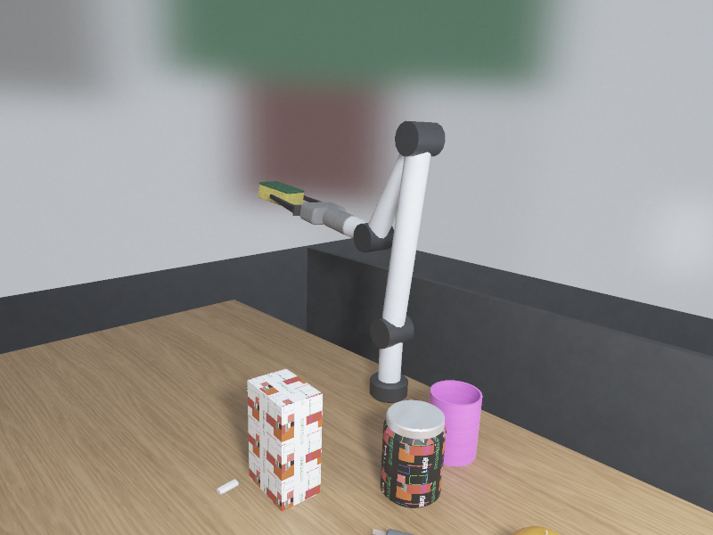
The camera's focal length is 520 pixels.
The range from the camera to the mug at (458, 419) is 786 millimetres.
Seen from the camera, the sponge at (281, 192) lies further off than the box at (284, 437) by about 539 millimetres.
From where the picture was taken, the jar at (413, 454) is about 685 millimetres away.
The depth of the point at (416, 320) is 1440 millimetres.
